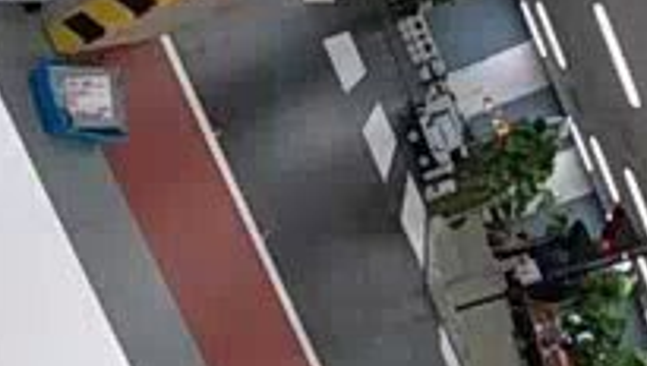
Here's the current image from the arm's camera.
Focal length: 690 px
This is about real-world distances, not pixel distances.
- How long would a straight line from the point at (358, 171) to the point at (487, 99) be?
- ~600.7 centimeters
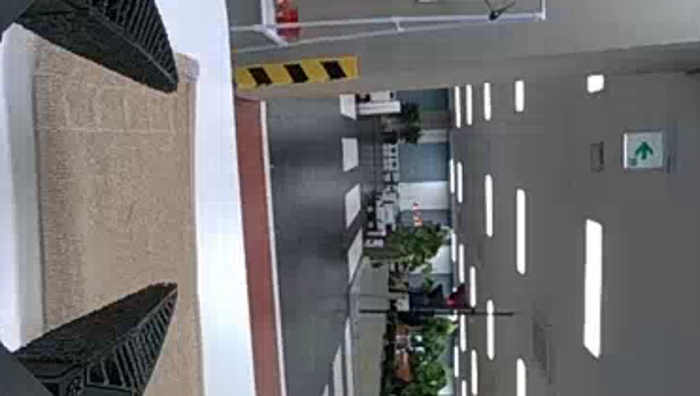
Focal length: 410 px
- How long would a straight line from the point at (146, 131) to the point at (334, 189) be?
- ~552.9 centimeters
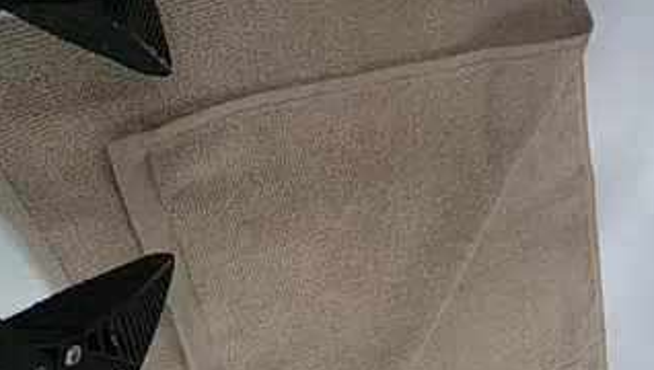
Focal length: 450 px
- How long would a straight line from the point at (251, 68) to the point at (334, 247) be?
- ~10.5 centimeters
